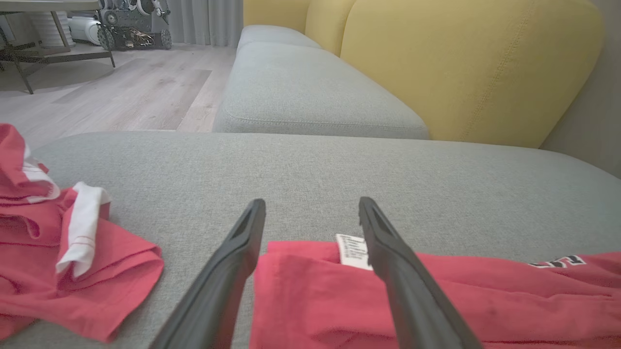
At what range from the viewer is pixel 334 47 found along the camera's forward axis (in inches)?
58.70

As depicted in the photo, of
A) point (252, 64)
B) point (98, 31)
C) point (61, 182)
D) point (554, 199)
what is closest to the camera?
point (61, 182)

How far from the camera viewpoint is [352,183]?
0.904ft

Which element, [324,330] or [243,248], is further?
[324,330]

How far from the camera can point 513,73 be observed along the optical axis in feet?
1.640

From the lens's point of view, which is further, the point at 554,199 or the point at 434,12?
the point at 434,12

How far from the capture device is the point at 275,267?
16.3 cm

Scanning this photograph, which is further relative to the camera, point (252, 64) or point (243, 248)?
point (252, 64)

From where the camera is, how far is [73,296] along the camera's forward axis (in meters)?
0.130

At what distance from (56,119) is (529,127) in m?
1.842

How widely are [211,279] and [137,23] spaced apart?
342.6 cm

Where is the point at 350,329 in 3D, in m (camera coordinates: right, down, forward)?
(0.023, 0.084, 0.136)

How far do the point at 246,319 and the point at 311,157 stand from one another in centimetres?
21.4

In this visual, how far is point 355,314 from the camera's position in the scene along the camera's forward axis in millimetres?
144

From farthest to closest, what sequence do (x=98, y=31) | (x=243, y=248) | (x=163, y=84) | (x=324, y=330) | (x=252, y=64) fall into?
1. (x=98, y=31)
2. (x=163, y=84)
3. (x=252, y=64)
4. (x=324, y=330)
5. (x=243, y=248)

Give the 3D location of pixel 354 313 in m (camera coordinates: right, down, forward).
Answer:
(0.027, 0.079, 0.144)

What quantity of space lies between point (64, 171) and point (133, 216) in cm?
13.2

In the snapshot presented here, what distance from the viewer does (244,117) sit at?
523 millimetres

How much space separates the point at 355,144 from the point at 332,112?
8.59 inches

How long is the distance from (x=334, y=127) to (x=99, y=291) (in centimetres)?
49.5

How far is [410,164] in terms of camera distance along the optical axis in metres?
0.333

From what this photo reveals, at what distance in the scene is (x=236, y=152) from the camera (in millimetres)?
315

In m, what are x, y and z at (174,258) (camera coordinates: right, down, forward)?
(-0.103, 0.056, 0.177)
